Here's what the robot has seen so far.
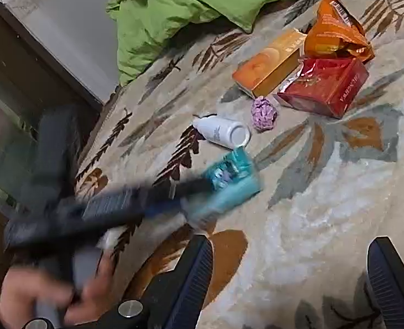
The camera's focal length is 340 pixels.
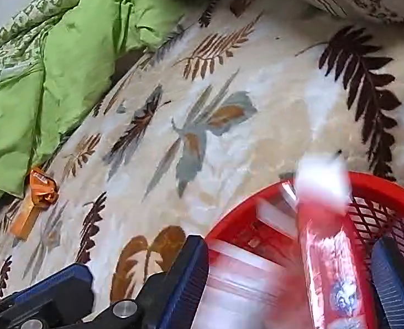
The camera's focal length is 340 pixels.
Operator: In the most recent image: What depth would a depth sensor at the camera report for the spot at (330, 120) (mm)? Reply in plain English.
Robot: Depth: 274 millimeters.
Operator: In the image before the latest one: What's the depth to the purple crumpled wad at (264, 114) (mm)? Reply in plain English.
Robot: I'd estimate 337 millimeters.
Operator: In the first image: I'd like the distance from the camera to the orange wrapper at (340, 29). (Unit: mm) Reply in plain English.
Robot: Maybe 283 millimeters.
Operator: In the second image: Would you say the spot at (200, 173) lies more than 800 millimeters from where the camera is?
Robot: no
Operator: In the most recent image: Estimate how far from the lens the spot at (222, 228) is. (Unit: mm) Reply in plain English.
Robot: Depth: 261 millimeters.
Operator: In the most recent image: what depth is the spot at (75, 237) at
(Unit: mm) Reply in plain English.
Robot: 469 millimeters from the camera.
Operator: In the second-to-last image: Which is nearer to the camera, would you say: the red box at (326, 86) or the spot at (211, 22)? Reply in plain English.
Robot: The red box at (326, 86), I think.
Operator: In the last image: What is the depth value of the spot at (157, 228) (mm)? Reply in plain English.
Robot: Close to 337 millimeters.
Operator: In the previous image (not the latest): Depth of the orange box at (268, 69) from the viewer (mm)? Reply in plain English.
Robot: Approximately 373 millimeters.
